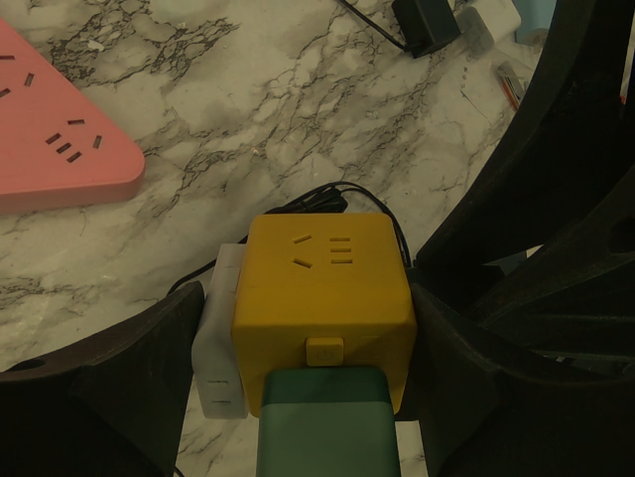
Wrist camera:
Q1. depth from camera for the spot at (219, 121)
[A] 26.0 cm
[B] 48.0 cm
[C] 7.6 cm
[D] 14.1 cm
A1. A

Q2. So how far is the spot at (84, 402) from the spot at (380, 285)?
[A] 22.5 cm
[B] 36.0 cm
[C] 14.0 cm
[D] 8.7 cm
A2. D

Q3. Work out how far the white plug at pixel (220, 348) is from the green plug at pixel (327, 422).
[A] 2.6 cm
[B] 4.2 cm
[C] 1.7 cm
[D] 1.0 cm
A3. B

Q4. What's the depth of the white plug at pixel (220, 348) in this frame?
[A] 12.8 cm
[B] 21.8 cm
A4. A

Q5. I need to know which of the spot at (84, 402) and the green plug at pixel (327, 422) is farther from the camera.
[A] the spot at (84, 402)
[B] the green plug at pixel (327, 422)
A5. B

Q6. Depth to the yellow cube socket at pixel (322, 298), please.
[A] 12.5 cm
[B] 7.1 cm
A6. A

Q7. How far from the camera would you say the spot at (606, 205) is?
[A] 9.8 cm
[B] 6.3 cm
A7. A

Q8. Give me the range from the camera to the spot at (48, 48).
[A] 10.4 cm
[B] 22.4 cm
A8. B

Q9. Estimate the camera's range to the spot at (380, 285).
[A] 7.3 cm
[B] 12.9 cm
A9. B

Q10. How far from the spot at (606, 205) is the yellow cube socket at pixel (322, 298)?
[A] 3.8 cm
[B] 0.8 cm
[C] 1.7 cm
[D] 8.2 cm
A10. D

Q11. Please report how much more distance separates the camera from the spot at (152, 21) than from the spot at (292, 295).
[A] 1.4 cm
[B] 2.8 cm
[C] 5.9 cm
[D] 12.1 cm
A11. D

